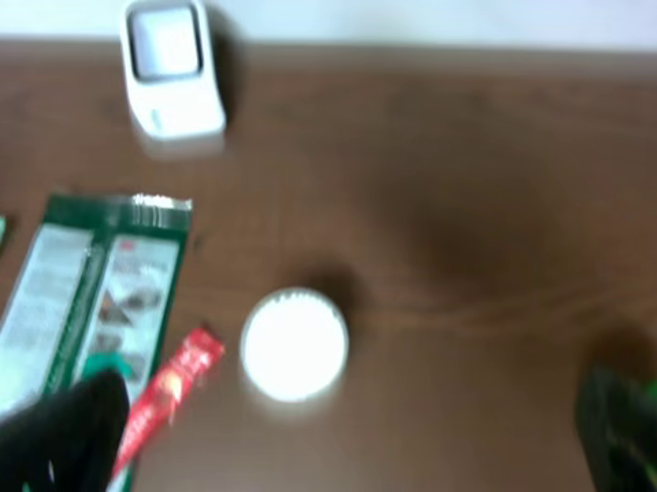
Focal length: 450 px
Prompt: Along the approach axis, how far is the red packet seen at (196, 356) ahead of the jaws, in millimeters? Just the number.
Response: 247

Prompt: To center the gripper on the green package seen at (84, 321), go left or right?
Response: left

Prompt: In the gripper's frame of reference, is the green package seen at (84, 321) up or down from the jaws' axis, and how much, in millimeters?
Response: down 157

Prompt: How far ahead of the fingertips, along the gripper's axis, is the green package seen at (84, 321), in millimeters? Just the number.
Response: 258

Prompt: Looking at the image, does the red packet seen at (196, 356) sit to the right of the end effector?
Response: No

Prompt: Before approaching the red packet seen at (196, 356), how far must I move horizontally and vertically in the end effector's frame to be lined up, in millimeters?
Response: left 136 and down 186

